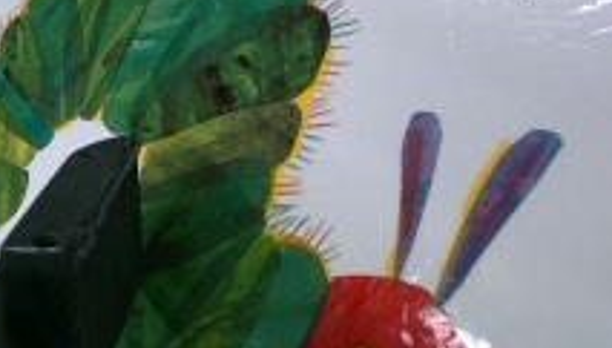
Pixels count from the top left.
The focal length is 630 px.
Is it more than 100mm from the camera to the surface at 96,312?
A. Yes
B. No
B. No
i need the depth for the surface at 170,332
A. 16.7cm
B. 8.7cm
B. 8.7cm
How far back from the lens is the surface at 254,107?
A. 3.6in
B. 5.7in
A. 3.6in
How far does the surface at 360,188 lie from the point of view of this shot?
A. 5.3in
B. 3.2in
B. 3.2in
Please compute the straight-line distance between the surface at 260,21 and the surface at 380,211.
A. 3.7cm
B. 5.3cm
A. 3.7cm
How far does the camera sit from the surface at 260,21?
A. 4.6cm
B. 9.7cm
B. 9.7cm
